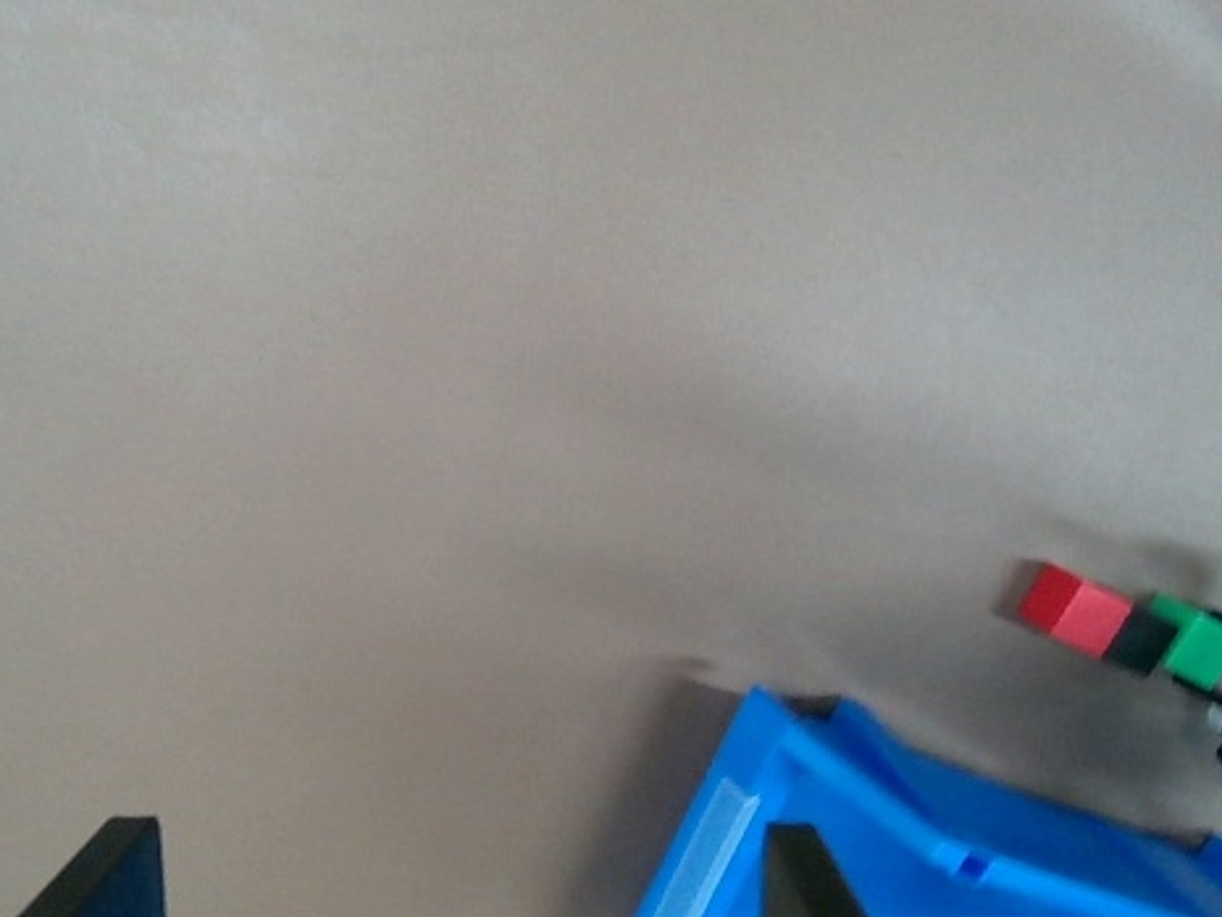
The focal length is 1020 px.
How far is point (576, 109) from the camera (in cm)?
48.6
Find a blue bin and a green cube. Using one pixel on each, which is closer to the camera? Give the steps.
Blue bin: pixel (1007, 857), depth ≈ 45.5 cm
Green cube: pixel (1207, 647), depth ≈ 54.0 cm
Compare the depths: 45.5 < 54.0
Closer: blue bin
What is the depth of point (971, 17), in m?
0.487
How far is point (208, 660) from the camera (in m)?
0.545
